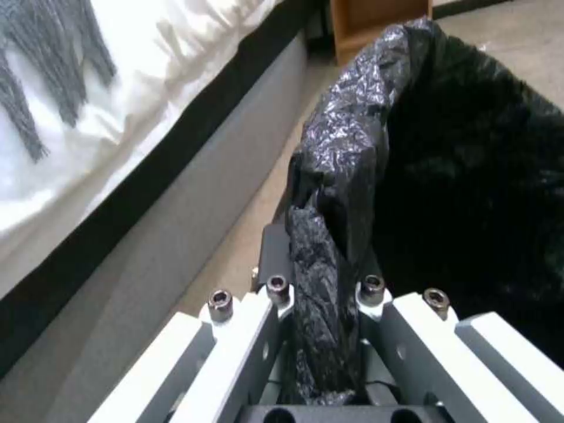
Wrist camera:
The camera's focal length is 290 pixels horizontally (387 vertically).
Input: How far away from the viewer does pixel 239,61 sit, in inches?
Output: Around 30.4 inches
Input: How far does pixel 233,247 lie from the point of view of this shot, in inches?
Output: Around 27.9 inches
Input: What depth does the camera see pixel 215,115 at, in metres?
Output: Around 0.694 metres
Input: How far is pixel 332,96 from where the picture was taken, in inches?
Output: Around 4.6 inches
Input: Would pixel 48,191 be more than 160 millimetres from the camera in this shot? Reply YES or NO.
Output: YES
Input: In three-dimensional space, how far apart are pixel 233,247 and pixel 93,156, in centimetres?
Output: Around 37.1 centimetres
